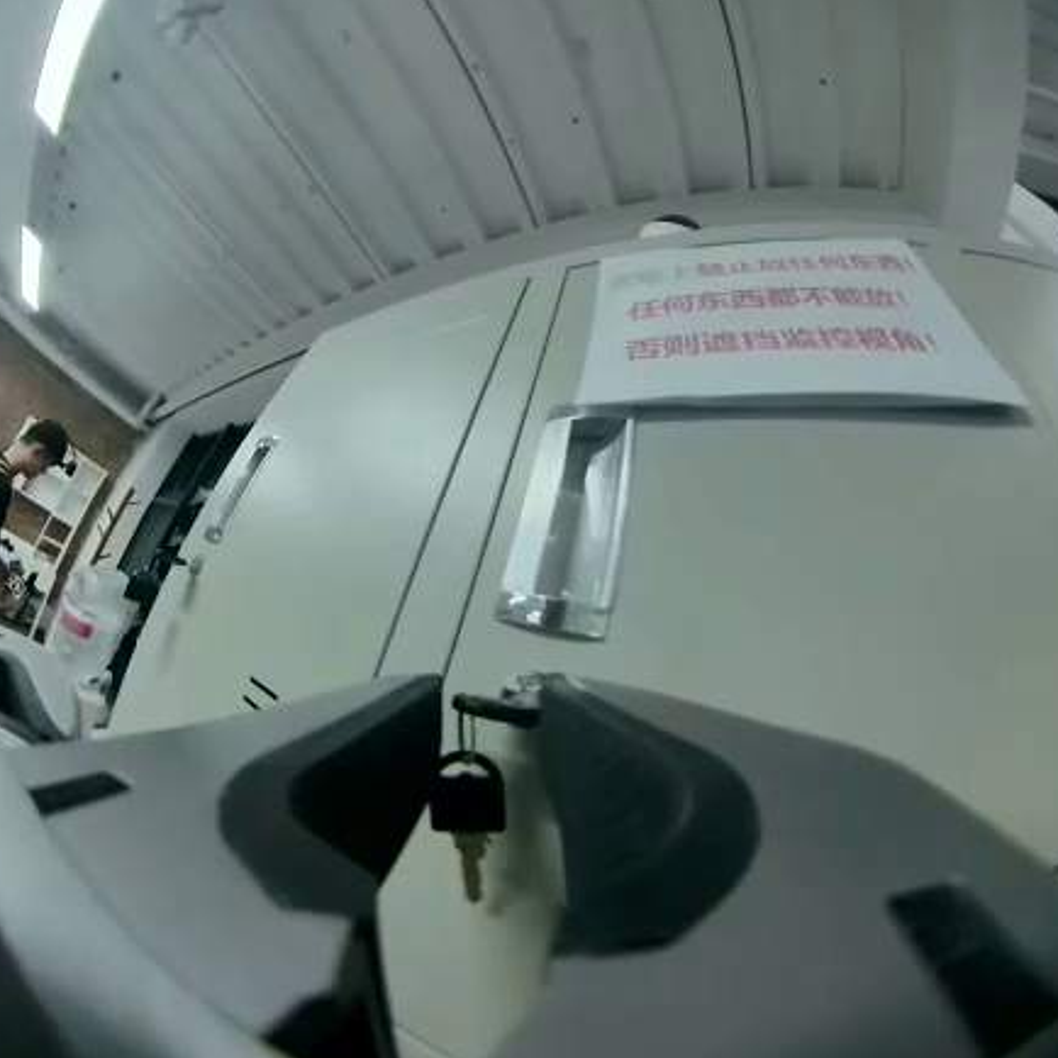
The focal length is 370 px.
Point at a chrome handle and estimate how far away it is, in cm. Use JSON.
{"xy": [561, 564], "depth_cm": 13.6}
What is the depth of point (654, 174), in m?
0.868
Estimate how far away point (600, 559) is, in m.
0.131
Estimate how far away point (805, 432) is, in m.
0.117
